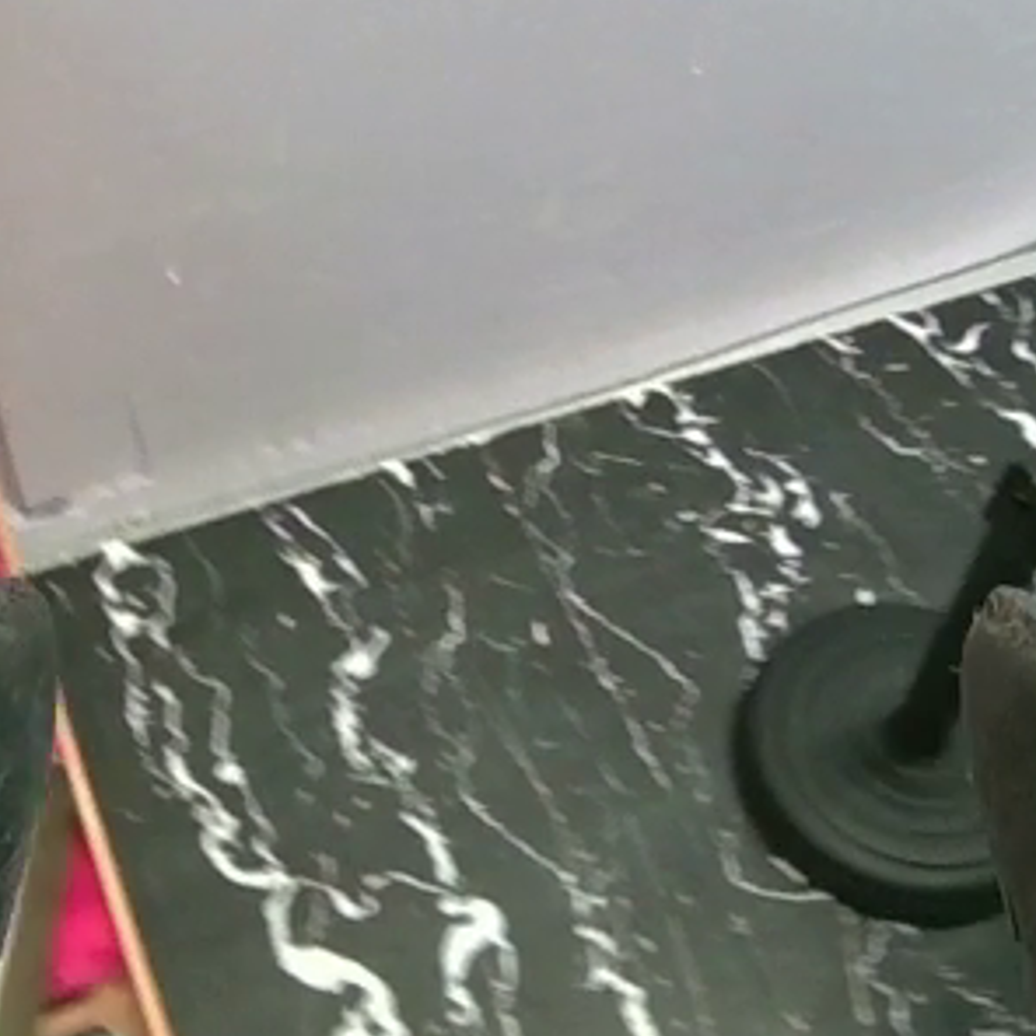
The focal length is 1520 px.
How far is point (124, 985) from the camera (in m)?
0.424
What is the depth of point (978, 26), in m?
0.583
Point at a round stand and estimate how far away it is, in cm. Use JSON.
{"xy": [869, 824], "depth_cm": 46.7}
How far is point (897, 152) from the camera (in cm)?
61.3
